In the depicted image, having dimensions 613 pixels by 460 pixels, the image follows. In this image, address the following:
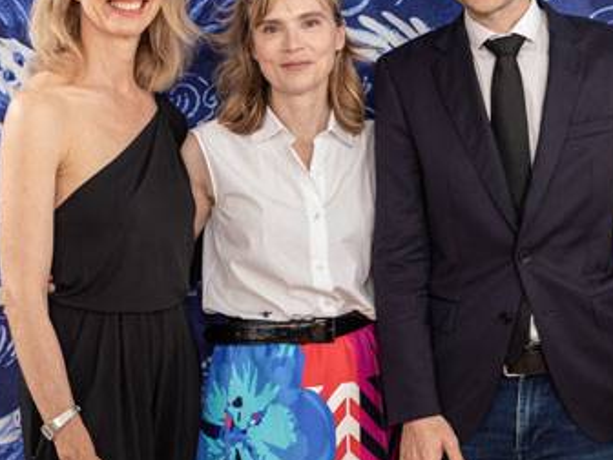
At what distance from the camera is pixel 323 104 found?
84.5 inches

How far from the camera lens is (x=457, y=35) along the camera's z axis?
203 cm

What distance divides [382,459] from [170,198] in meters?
0.68

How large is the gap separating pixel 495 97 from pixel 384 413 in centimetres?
67

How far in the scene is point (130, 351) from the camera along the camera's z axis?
200 centimetres

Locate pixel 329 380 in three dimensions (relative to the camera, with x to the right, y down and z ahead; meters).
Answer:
(0.05, 0.30, 2.01)

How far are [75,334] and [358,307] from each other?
21.9 inches

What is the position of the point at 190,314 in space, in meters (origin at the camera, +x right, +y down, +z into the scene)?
(-0.27, 0.20, 2.42)

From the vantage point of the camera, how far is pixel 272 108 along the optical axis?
7.05ft

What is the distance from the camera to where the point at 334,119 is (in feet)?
7.00

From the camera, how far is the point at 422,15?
237 cm

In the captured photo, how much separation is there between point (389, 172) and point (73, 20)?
0.73 metres

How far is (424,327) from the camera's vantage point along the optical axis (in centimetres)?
196

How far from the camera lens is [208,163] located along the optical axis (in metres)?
2.12

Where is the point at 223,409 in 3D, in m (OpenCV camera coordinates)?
(-0.17, 0.36, 2.08)

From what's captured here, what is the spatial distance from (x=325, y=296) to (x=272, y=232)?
167 mm

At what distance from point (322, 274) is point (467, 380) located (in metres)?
0.36

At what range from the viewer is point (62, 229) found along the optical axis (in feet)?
6.47
